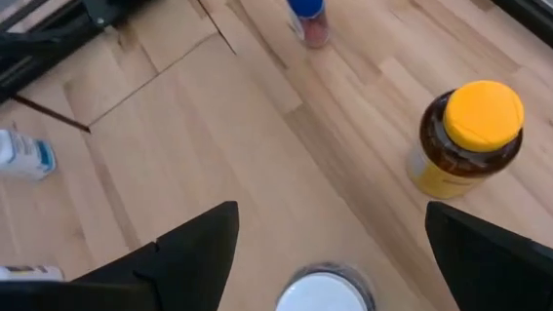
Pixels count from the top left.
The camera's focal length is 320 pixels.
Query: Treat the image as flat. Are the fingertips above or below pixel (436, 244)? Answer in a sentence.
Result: In the image, the fingertips are above pixel (436, 244).
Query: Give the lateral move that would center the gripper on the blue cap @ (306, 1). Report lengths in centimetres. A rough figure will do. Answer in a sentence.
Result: In the left-right direction, the blue cap @ (306, 1) is displaced from the claw by 1 cm left.
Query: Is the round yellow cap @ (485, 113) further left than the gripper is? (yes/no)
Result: No
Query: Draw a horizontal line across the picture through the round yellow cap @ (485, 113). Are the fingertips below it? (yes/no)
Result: Yes.
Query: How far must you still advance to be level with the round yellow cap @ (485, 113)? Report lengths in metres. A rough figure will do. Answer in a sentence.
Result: The gripper's remaining advance to be level with the round yellow cap @ (485, 113) is 0.11 m.
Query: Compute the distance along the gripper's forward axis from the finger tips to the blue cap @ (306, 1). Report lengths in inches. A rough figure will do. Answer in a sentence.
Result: The approach-axis offset between the TCP and the blue cap @ (306, 1) is 11 in.
